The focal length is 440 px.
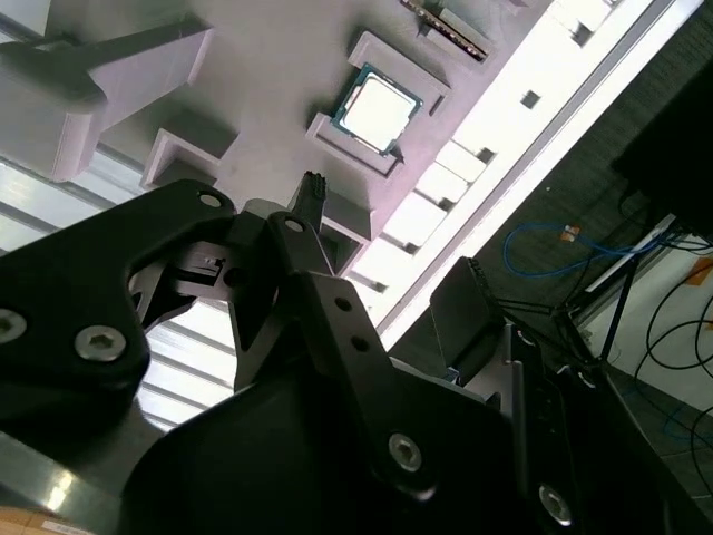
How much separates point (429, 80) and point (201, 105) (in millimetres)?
129

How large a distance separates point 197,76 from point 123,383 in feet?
0.74

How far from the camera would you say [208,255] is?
0.10 metres

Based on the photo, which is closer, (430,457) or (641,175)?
(430,457)

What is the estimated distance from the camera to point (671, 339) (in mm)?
1323

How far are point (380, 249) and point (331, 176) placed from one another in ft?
0.22

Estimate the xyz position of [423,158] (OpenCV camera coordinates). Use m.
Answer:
(0.042, -0.065, 0.269)

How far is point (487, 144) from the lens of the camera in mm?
271

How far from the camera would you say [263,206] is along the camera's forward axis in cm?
12.5

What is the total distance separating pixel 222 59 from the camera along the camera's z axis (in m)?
0.24

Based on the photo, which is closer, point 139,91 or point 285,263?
point 285,263

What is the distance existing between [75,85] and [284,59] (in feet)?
0.46

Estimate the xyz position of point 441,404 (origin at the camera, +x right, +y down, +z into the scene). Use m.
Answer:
(0.017, 0.027, 0.086)

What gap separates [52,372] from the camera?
5.6 cm

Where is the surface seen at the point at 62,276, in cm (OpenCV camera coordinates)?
(-4.6, 0.2, 6.9)

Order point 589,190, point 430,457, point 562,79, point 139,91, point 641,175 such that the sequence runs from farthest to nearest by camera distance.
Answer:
point 589,190 → point 641,175 → point 562,79 → point 139,91 → point 430,457

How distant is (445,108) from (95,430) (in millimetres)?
237

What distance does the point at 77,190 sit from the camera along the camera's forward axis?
0.949 feet

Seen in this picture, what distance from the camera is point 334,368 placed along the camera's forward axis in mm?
75

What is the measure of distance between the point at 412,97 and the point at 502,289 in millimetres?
1235

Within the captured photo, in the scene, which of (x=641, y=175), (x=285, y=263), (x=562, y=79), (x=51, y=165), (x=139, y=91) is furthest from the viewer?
(x=641, y=175)

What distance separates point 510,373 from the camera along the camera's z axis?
10.0 cm

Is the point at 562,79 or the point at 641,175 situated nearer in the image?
the point at 562,79
